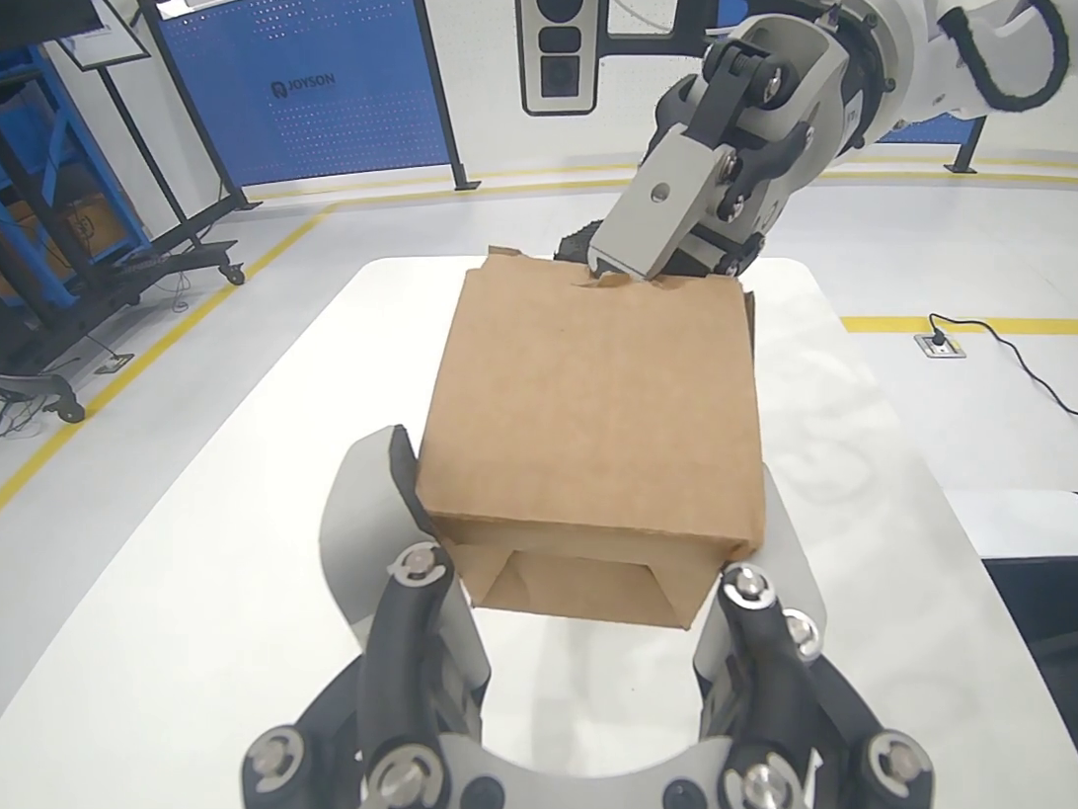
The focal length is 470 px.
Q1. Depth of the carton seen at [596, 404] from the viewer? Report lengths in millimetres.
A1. 115 millimetres

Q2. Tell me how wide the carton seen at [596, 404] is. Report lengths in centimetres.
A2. 7.9 centimetres

